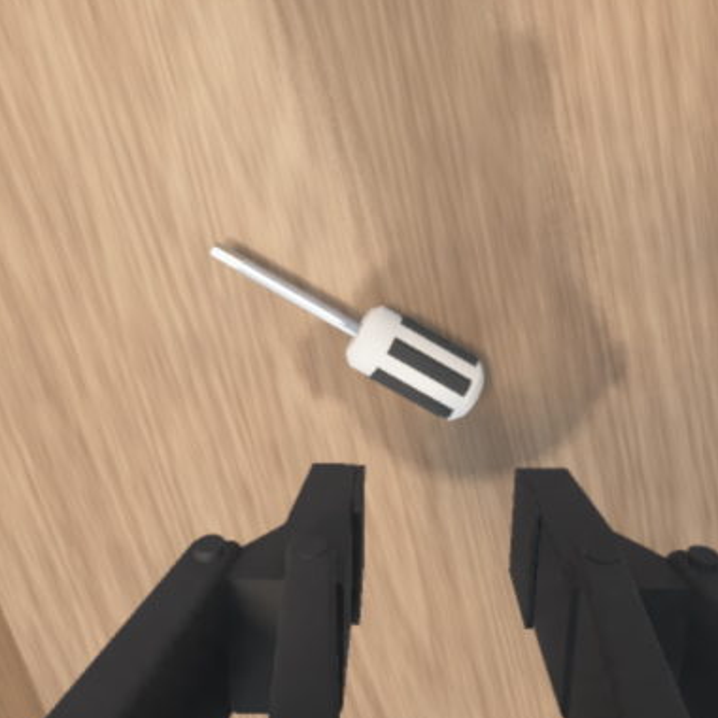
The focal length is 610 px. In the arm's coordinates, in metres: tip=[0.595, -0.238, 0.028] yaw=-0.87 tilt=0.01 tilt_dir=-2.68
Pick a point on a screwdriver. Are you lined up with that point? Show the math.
Screwdriver: at (386, 346)
Where the gripper would land: (422, 384)
Error right in the image ≈ -0.012 m
Error up in the image ≈ 0.012 m
Image right, in the arm's axes = (cos(yaw), sin(yaw)) = (cos(-0.87), sin(-0.87)) = (0.645, -0.764)
Image up, in the arm's axes = (-sin(yaw), cos(yaw)) = (0.764, 0.645)
Move = error right * image right + error up * image up = -0.012 * (0.645, -0.764) + 0.012 * (0.764, 0.645) = (0.001, 0.017) m
Goal = tip + move = (0.595, -0.238) + (0.001, 0.017) = (0.596, -0.221) m
Distance to move = sqrt(0.001^2 + 0.017^2) = 0.017 m
Lined up (within 0.02 m)? 0.017 < 0.02, so yes
